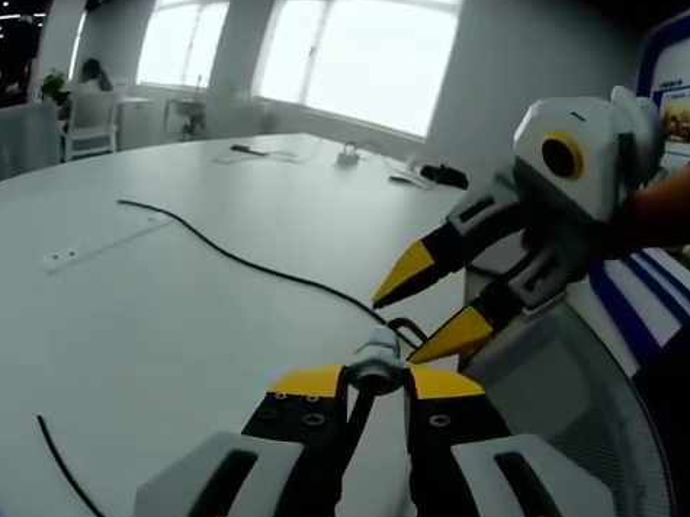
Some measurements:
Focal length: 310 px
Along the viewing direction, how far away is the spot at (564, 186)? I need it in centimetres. 13.6 cm
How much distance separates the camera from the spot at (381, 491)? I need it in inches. 8.7 in
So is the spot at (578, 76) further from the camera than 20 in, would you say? Yes
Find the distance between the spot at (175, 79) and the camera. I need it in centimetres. 309.1 cm
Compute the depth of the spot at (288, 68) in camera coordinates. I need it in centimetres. 253.2 cm
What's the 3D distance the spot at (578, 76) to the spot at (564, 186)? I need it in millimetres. 2502 mm
